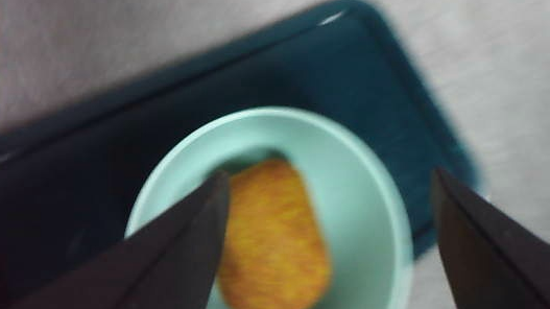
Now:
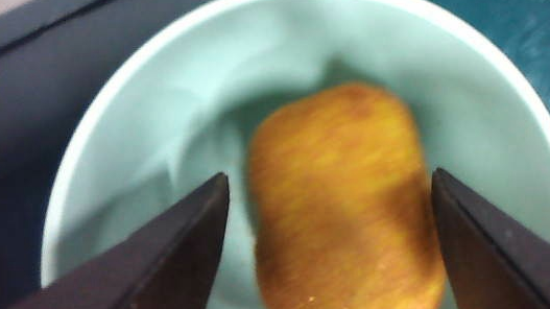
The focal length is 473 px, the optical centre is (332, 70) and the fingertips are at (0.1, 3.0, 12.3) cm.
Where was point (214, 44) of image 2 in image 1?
[209, 142]
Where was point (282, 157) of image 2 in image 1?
[236, 203]
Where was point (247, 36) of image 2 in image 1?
[226, 136]
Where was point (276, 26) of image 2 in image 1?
[241, 131]
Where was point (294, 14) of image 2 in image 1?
[252, 125]
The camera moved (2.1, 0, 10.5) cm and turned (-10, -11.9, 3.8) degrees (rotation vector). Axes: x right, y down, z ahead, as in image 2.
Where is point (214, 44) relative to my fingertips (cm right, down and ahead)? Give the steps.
Match in image 1: (209, 142)
Lens distortion: small
With the camera's turn undone = (209, 142) rotated by (10, 11.9, -3.8) degrees = (313, 62)
Disparity in x = 313 - 214 = 99 px
Pixels from centre = 313 - 332 = -19 px
Depth = (focal length * move right - pixels from centre * move ahead) / disparity = (473 * 2.1 - (-19) * 10.5) / 99 = (993.3 - (-199.5)) / 99 = 1192.8 / 99 = 12.0 cm
Right of the camera = (x - centre x) * depth / focal length = (214 - 332) * 12.0 / 473 = -3.0 cm
Down from the camera = (y - centre y) * depth / focal length = (44 - 70) * 12.0 / 473 = -0.7 cm
Offset = (right, down, depth) - fingertips = (-3.0, -0.7, 12.0) - (0.1, 3.0, 12.3) = (-3.1, -3.7, -0.3) cm
Between the fingers? no
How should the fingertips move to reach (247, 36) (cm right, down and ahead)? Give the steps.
Match in image 1: (226, 136)
Lens distortion: small
With the camera's turn undone = (226, 136) rotated by (10, 11.9, -3.8) degrees = (328, 56)
Disparity in x = 328 - 247 = 81 px
Pixels from centre = 328 - 332 = -4 px
Depth = (focal length * move right - pixels from centre * move ahead) / disparity = (473 * 2.1 - (-4) * 10.5) / 81 = (993.3 - (-42)) / 81 = 1035.3 / 81 = 12.8 cm
Right of the camera = (x - centre x) * depth / focal length = (247 - 332) * 12.8 / 473 = -2.3 cm
Down from the camera = (y - centre y) * depth / focal length = (36 - 70) * 12.8 / 473 = -0.9 cm
Offset = (right, down, depth) - fingertips = (-2.3, -0.9, 12.8) - (0.1, 3.0, 12.3) = (-2.4, -3.9, 0.5) cm
Between the fingers? no
